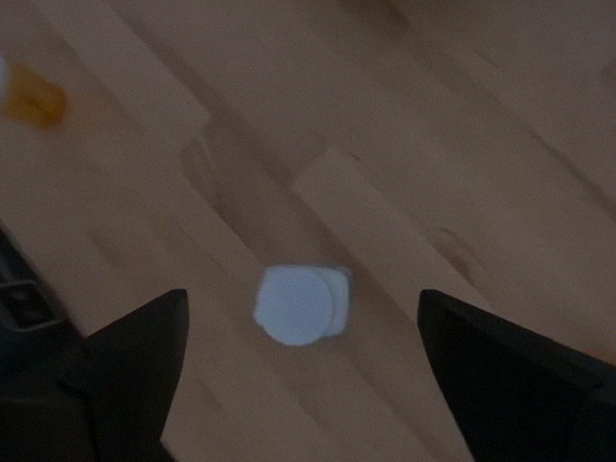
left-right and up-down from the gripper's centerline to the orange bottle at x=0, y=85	left 19.4cm; up 5.1cm
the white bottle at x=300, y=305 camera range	20.5cm
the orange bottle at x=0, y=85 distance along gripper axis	20.5cm
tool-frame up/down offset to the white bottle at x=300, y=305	down 4.9cm
